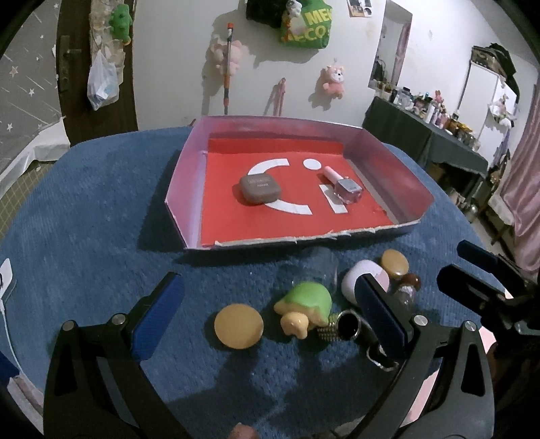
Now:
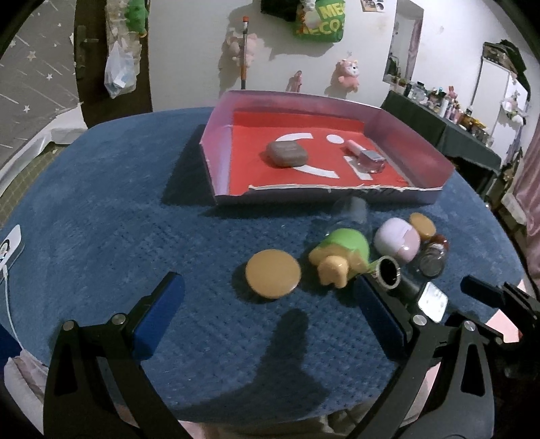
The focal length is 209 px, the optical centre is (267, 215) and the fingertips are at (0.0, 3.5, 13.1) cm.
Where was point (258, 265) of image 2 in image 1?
[225, 319]
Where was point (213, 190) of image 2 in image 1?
[183, 240]
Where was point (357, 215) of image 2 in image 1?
[320, 269]
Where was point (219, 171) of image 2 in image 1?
[190, 216]
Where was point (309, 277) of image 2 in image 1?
[274, 326]
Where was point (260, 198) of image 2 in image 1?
[228, 249]
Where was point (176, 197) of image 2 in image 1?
[151, 241]
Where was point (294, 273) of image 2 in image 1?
[257, 327]
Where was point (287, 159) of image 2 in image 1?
[259, 196]
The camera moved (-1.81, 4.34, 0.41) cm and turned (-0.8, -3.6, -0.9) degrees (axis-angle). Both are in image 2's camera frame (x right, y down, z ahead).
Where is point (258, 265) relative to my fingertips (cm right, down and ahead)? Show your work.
Same point in image 1: (225, 319)
Lens distortion: too large to triangulate
Depth by eye ≈ 14.3 cm
Right of the camera = (x - centre x) * depth / focal length = (258 - 267) * 14.3 / 209 = -0.6 cm
Down from the camera = (y - centre y) * depth / focal length = (265 - 215) * 14.3 / 209 = 3.4 cm
Offset = (right, down, depth) - fingertips = (-0.6, 3.4, 14.3) - (0.0, 3.5, 13.1) = (-0.6, -0.1, 1.2) cm
If I closed now, would that point be between the fingertips? maybe
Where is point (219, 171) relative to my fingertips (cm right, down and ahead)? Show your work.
Same point in image 1: (190, 216)
Lens distortion: small
Without the rotation = (190, 216) rotated by (0.8, 3.6, 0.9) degrees = (205, 212)
Shift in y = 212 - 171 = 41 px
Pixels from centre = 212 - 215 = -3 px
Depth = (focal length * move down - pixels from centre * move ahead) / shift = (209 * 4.34 - (-3) * 0.41) / 41 = (907.06 - (-1.23)) / 41 = 908.29 / 41 = 22.2 cm
Right of the camera ≈ -5.3 cm
Down from the camera ≈ -4.8 cm
Offset = (right, down, depth) - fingertips = (-5.3, -4.8, 22.2) - (0.0, 3.5, 13.1) = (-5.3, -8.3, 9.1) cm
If I closed now, would that point be between the fingertips? no
